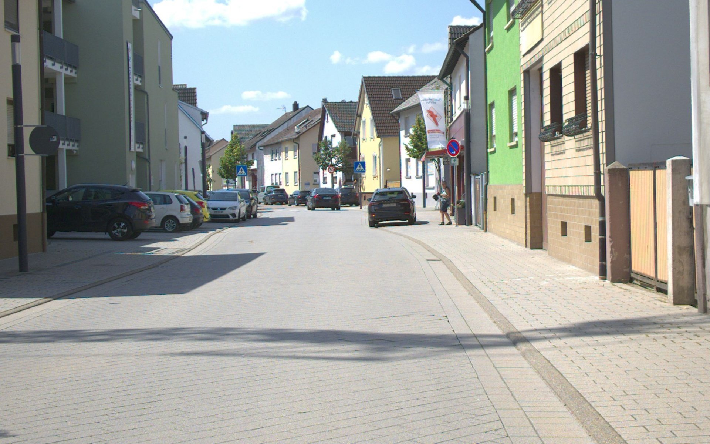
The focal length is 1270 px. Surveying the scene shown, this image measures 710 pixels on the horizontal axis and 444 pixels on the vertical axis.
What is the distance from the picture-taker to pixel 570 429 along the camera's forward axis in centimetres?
780

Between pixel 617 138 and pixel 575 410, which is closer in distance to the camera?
pixel 575 410

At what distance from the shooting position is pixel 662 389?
353 inches

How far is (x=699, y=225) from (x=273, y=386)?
6912 millimetres

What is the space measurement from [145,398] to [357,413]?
1594mm

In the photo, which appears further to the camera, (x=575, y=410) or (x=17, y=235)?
(x=17, y=235)

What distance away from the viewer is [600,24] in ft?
63.7

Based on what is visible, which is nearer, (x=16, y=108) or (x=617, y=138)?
(x=617, y=138)

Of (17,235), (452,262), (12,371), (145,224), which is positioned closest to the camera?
(12,371)

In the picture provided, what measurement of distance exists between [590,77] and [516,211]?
11.8 meters

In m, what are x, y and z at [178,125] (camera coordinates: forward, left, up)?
(64.15, 8.82, 4.60)

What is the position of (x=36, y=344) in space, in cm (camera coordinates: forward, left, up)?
(1248, 311, -124)

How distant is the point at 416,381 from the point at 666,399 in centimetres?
199

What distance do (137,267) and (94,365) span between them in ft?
48.2

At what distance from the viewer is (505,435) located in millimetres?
7559

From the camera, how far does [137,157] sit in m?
53.9

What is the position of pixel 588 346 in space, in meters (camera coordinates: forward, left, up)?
(11.40, -2.12, -1.15)

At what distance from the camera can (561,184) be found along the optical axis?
23920 mm

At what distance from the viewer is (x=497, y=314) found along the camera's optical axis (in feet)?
48.7

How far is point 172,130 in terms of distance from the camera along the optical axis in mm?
62221

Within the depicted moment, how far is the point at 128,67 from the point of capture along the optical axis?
53820 millimetres

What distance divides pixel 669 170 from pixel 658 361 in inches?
248

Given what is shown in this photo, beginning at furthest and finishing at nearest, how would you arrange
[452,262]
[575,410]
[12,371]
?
[452,262]
[12,371]
[575,410]
